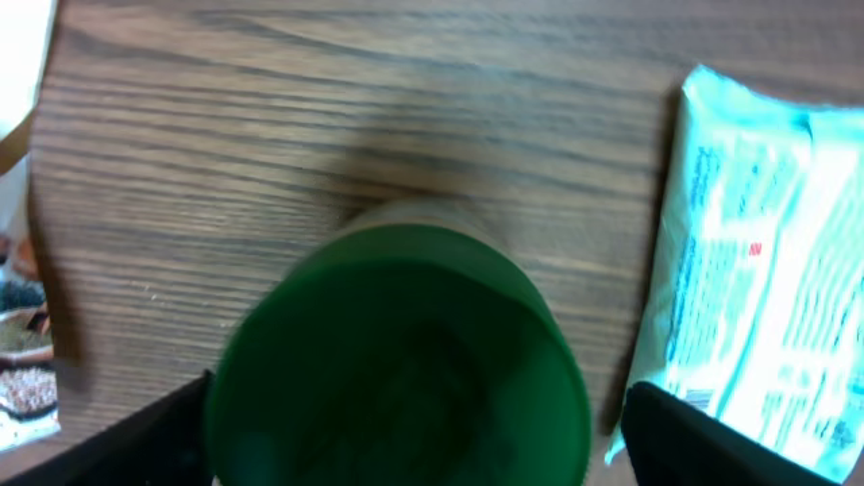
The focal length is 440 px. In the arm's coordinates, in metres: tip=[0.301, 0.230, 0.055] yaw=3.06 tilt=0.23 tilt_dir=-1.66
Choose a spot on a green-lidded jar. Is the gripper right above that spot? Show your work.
Green-lidded jar: pixel (400, 378)
Spot straight below the gripper: (428, 304)
Error right in the image ≈ -0.004 m
Error up in the image ≈ 0.021 m, after correcting for the viewing angle (in raw pixels, the point is below the landing spot)
Image right, in the arm's axes = (cos(yaw), sin(yaw)) = (cos(3.06), sin(3.06)) = (-0.997, 0.082)
Image up, in the arm's axes = (-sin(yaw), cos(yaw)) = (-0.082, -0.997)
Move = error right × image right + error up × image up = -0.004 × (-0.997, 0.082) + 0.021 × (-0.082, -0.997) = (0.002, -0.021) m
New position = tip + move = (0.301, 0.230) + (0.002, -0.021) = (0.303, 0.209) m
Length of the move = √(0.002² + (-0.021)²) = 0.021 m
Lined up (within 0.02 m)? 0.021 ≥ 0.02, so no
